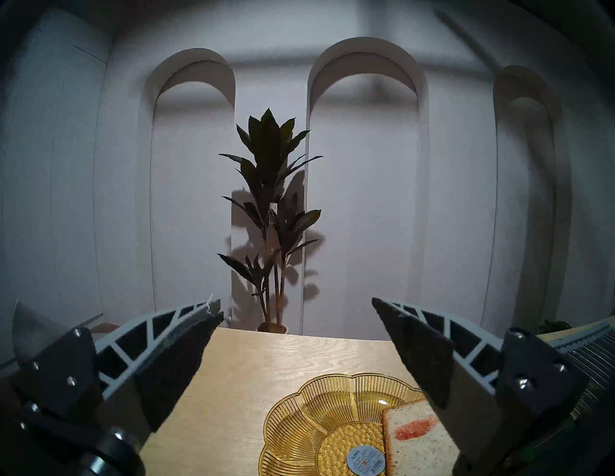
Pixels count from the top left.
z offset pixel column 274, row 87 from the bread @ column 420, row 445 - 1.27 meters
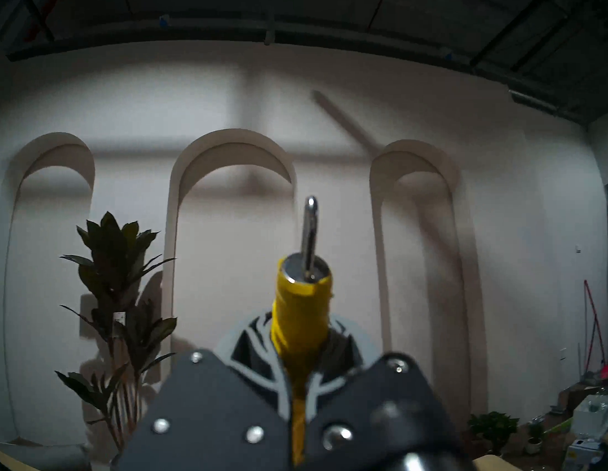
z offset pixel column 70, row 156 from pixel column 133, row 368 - 0.40 meters
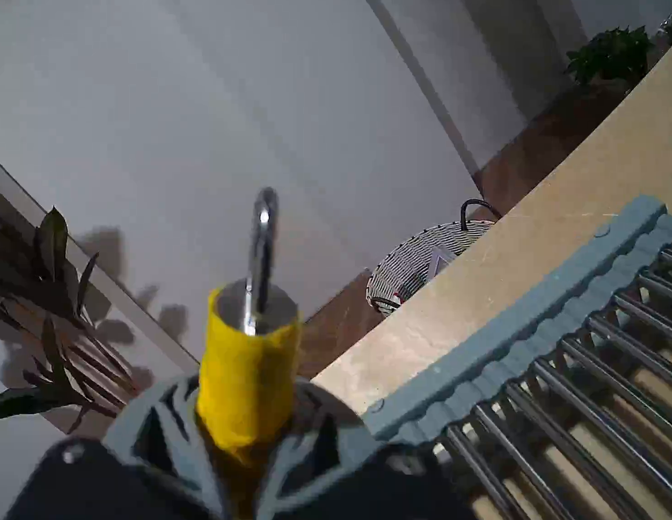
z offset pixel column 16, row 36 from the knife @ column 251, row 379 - 1.08 meters
